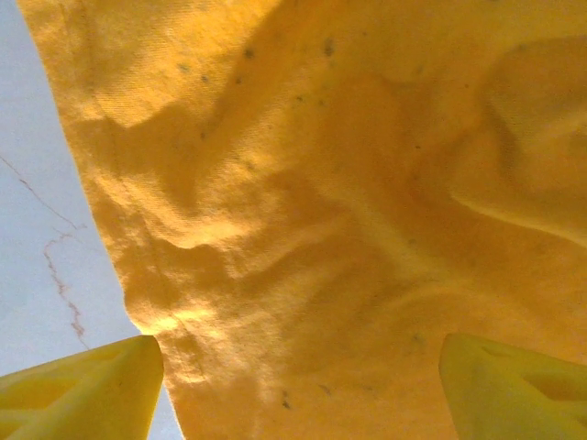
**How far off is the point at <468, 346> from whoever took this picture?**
8.1 centimetres

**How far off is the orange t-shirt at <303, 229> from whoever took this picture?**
12.2 centimetres

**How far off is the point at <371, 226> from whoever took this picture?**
11.5 centimetres

